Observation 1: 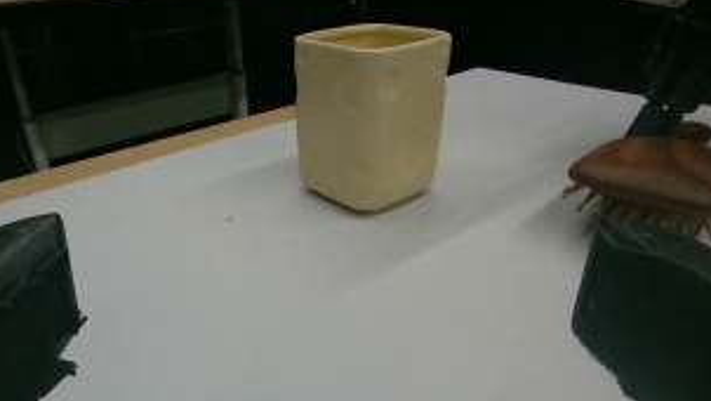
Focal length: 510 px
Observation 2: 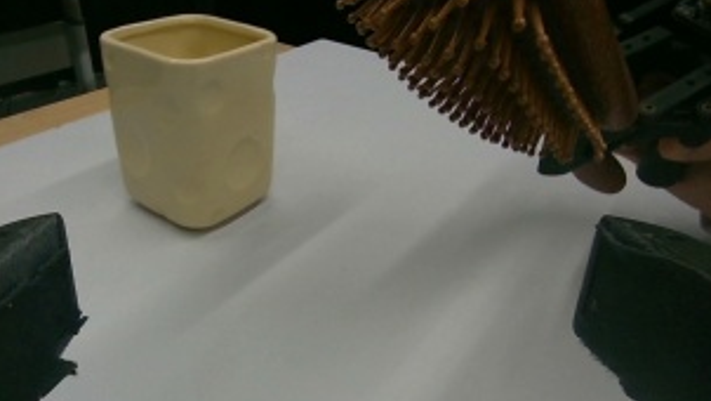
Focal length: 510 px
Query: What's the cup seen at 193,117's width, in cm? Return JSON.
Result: {"estimate_cm": 9.6}
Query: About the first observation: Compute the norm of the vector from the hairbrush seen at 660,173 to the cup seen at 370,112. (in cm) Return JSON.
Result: {"estimate_cm": 17.2}
